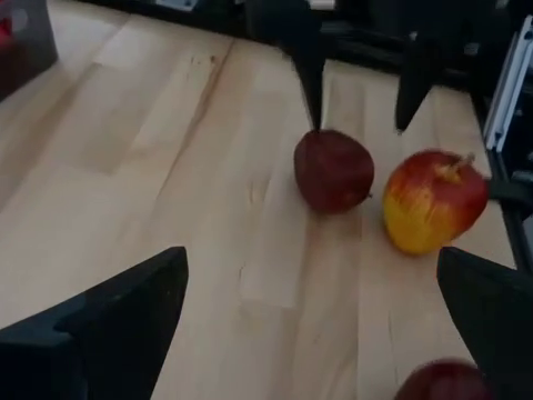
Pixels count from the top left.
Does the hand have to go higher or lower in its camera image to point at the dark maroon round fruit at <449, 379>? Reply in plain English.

Needs to go down.

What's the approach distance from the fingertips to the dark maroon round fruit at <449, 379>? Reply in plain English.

Roughly 2.0 inches.

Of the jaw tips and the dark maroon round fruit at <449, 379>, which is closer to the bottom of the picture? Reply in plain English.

The dark maroon round fruit at <449, 379> is nearer the bottom of the picture than the jaw tips.

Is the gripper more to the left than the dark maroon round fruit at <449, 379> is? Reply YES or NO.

YES

